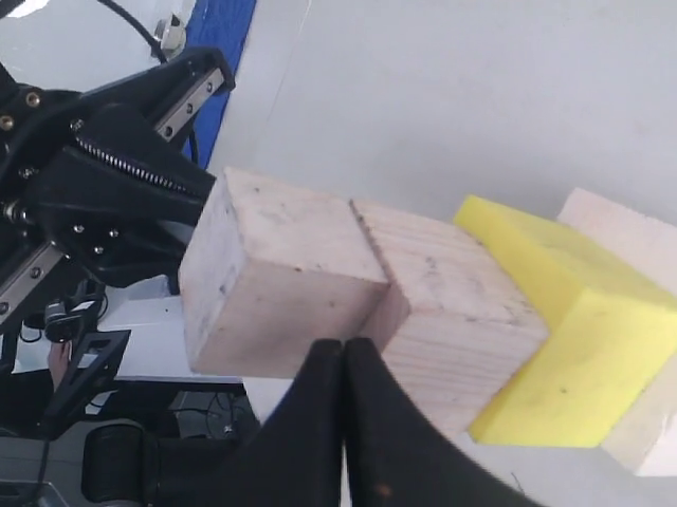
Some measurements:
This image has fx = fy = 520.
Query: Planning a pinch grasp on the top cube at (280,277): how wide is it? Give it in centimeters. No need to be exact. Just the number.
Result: 6
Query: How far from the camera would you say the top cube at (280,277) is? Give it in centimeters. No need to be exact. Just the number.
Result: 12
